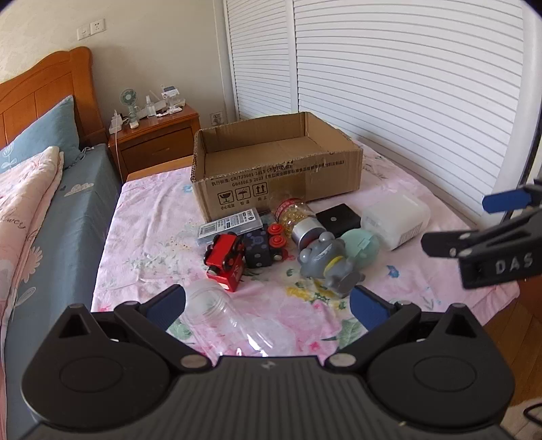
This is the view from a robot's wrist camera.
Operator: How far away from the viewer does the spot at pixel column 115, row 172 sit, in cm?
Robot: 105.6
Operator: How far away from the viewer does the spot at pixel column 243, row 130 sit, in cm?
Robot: 52.1
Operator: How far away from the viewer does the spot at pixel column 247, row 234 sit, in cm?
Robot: 30.7
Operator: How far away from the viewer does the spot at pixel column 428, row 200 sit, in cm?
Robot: 35.9
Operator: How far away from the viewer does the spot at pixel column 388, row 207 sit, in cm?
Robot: 30.3
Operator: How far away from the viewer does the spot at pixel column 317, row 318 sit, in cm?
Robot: 24.1
